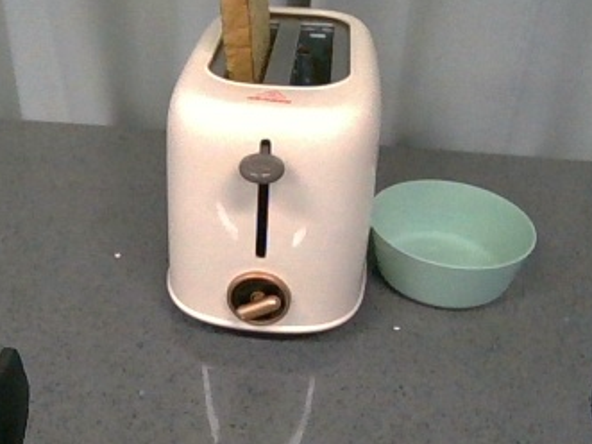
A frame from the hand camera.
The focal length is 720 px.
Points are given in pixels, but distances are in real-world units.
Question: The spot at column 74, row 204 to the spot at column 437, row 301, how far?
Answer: 315 mm

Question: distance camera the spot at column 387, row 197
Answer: 560 mm

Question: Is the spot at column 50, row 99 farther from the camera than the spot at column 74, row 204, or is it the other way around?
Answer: The spot at column 50, row 99

